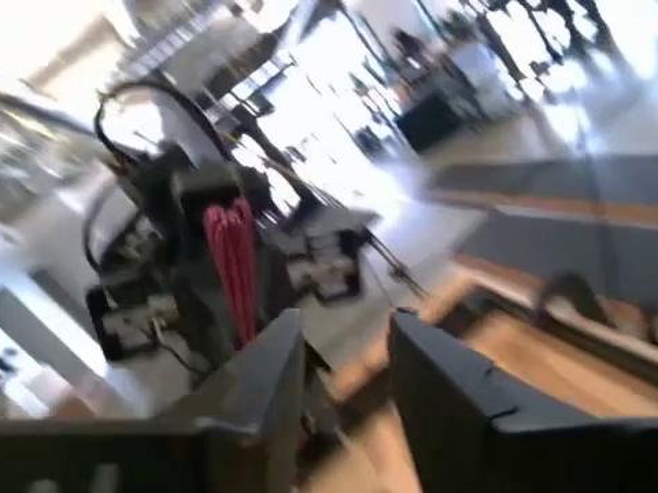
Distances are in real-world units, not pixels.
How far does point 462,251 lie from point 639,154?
1009mm

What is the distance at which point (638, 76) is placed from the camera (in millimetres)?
3132

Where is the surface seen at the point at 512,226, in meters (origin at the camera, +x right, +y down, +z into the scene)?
(1.033, -0.112, 2.566)

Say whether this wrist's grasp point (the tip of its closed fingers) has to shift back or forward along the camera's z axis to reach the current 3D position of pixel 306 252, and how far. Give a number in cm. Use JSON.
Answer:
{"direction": "forward", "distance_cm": 21.3}

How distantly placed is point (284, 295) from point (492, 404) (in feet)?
0.793

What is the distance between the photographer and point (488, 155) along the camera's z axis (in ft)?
12.318

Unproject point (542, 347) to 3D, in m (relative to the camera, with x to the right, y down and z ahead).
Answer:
(0.274, 0.130, 0.583)

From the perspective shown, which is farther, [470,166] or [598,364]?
[470,166]

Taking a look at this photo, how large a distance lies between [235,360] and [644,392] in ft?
1.696

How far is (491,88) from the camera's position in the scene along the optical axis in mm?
4314

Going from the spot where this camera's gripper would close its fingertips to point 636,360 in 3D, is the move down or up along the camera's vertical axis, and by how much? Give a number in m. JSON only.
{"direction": "down", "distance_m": 0.101}

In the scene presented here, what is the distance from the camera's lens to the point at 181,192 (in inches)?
11.33

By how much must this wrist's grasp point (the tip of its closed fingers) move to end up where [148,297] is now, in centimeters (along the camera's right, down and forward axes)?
(-12.3, 1.4, 17.6)

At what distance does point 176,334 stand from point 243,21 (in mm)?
4400

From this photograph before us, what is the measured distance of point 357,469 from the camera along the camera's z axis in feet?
1.991

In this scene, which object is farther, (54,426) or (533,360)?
(533,360)

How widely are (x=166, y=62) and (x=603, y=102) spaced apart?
346.7 centimetres

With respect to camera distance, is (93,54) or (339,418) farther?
(93,54)

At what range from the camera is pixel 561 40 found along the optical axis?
4.042 m

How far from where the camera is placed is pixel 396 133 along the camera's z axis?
4587 mm

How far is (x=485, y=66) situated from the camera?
168.35 inches

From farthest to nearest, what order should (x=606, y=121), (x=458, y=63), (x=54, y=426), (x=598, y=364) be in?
(x=458, y=63)
(x=606, y=121)
(x=598, y=364)
(x=54, y=426)

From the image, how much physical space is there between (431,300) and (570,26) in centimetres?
422.2

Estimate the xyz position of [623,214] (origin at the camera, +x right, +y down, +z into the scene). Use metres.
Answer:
(1.313, -0.144, 2.038)

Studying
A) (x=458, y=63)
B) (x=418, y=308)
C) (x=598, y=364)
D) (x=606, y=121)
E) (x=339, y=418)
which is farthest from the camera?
(x=458, y=63)

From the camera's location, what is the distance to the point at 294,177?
138.3cm

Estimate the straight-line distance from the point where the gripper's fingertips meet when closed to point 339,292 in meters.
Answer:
0.214
